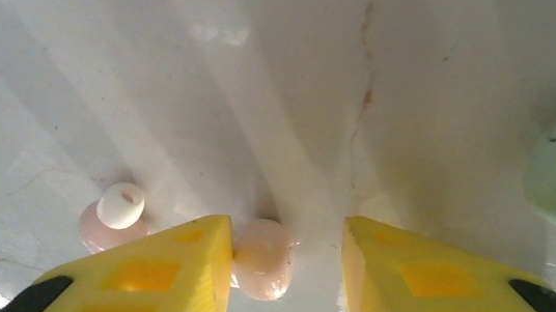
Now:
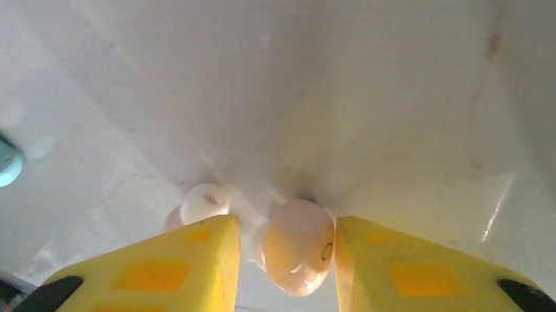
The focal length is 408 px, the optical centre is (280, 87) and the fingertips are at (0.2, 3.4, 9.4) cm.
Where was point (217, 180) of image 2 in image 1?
[134, 180]
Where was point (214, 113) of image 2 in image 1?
[139, 121]
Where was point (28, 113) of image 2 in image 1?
out of view
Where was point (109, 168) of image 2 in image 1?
[24, 160]
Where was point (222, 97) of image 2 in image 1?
[148, 109]
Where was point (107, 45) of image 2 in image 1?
[39, 48]
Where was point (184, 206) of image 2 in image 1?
[101, 202]
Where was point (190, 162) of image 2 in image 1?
[111, 161]
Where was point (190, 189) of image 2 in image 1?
[108, 186]
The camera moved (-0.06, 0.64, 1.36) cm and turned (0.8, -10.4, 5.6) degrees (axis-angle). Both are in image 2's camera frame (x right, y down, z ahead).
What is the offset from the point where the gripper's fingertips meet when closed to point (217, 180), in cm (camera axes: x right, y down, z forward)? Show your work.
Same point in image 1: (134, 180)
Lens distortion: small
Without the rotation = (134, 180) rotated by (-0.8, 10.4, -5.6) degrees = (222, 192)
Shift in y = 192 - 180 = 12 px
Pixels from centre = 192 - 87 = 105 px
Depth = (focal length × move down - pixels from centre × move ahead) / shift = (408 × 0.64 - 105 × 1.36) / 12 = (261.12 - 142.8) / 12 = 118.32 / 12 = 9.9 cm
Right of the camera = (x - centre x) × depth / focal length = (217 - 280) × 9.9 / 408 = -1.5 cm
Down from the camera = (y - centre y) × depth / focal length = (180 - 87) × 9.9 / 408 = 2.3 cm
Offset = (right, down, depth) - fingertips = (-1.5, 2.3, 9.9) - (0.2, 3.4, 9.4) = (-1.7, -1.1, 0.5) cm
Between the fingers? maybe
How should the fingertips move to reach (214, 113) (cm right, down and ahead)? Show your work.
Same point in image 1: (139, 121)
Lens distortion: small
Without the rotation = (139, 121) rotated by (-0.8, 10.4, -5.6) degrees = (222, 135)
Shift in y = 135 - 113 = 22 px
Pixels from centre = 135 - 87 = 48 px
Depth = (focal length × move down - pixels from centre × move ahead) / shift = (408 × 0.64 - 48 × 1.36) / 22 = (261.12 - 65.28) / 22 = 195.84 / 22 = 8.9 cm
Right of the camera = (x - centre x) × depth / focal length = (214 - 280) × 8.9 / 408 = -1.4 cm
Down from the camera = (y - centre y) × depth / focal length = (113 - 87) × 8.9 / 408 = 0.6 cm
Offset = (right, down, depth) - fingertips = (-1.4, 0.6, 8.9) - (0.2, 3.4, 9.4) = (-1.6, -2.8, -0.5) cm
Between the fingers? no
